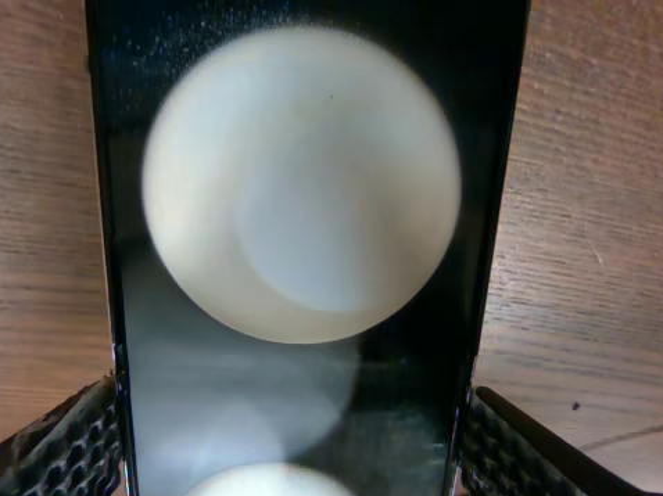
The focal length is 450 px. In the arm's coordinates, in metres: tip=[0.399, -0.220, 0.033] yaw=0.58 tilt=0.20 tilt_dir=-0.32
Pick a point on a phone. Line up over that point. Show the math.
Phone: at (332, 409)
Going straight down, the gripper lands at: (295, 409)
Gap right in the picture ≈ 0.006 m
Gap up in the picture ≈ 0.008 m
Picture right, in the arm's axes = (cos(yaw), sin(yaw)) = (cos(0.58), sin(0.58)) = (0.836, 0.548)
Picture up, in the arm's axes = (-sin(yaw), cos(yaw)) = (-0.548, 0.836)
Move = gap right * picture right + gap up * picture up = 0.006 * (0.836, 0.548) + 0.008 * (-0.548, 0.836) = (0.001, 0.010) m
Goal = tip + move = (0.399, -0.220) + (0.001, 0.010) = (0.400, -0.210) m
Distance to move = sqrt(0.001^2 + 0.010^2) = 0.010 m
Lined up before moving (within 0.02 m)? 0.010 < 0.02, so yes
